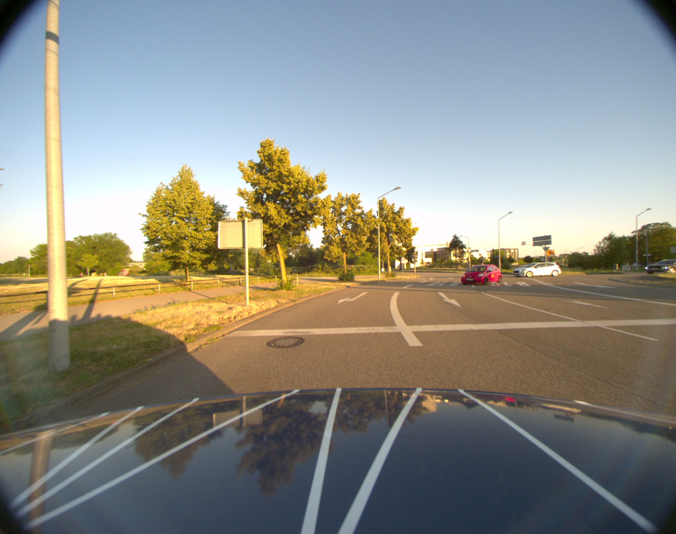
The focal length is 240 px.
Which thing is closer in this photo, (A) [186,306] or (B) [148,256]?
(A) [186,306]

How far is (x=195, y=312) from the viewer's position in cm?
881

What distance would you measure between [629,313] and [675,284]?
447 inches

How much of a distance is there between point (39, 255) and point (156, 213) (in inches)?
585

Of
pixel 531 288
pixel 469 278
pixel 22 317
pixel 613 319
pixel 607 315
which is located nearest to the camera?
pixel 613 319

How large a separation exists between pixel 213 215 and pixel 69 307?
33.6ft

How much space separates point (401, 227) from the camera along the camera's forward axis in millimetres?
29853

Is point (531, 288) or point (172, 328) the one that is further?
point (531, 288)

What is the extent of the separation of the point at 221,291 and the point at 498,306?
1612 centimetres

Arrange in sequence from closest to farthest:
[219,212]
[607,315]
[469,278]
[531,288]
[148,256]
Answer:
[607,315]
[531,288]
[148,256]
[469,278]
[219,212]

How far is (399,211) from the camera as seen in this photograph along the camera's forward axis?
1187 inches

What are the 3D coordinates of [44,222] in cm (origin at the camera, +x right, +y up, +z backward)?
(-426, 68, -343)

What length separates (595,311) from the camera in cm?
717

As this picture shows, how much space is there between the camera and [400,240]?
33.3 meters

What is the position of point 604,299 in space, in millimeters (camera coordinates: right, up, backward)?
(10095, -1151, -9032)

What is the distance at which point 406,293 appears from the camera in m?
13.2

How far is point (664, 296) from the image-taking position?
30.5 feet

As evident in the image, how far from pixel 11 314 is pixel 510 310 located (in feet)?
56.5

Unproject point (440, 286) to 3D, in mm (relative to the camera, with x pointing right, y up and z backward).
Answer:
(7453, -1210, -17482)

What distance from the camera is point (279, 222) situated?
43.0 feet

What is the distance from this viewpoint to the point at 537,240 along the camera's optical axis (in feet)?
100

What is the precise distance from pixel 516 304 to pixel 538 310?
121 cm

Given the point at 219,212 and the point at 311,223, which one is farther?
the point at 219,212
